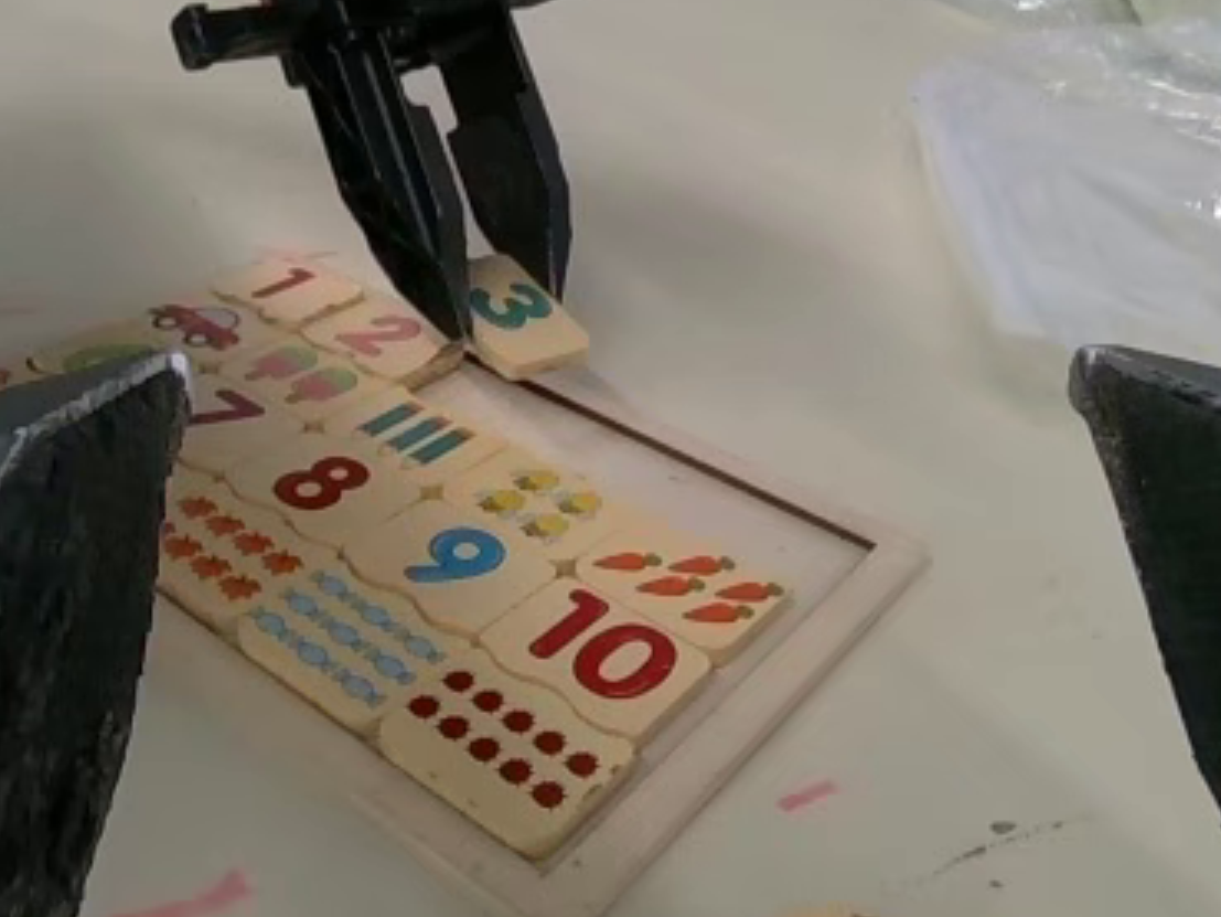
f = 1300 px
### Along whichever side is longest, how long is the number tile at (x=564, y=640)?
3.5 cm

